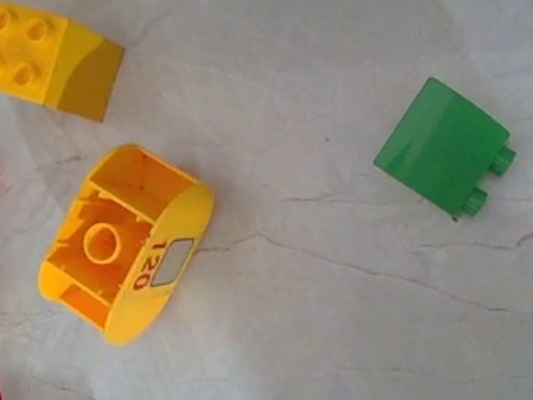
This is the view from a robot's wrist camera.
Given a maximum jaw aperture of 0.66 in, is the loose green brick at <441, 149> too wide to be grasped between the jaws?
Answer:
Yes
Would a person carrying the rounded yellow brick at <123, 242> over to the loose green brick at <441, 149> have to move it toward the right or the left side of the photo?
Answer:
Right
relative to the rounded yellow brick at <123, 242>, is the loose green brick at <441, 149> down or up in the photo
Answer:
Up
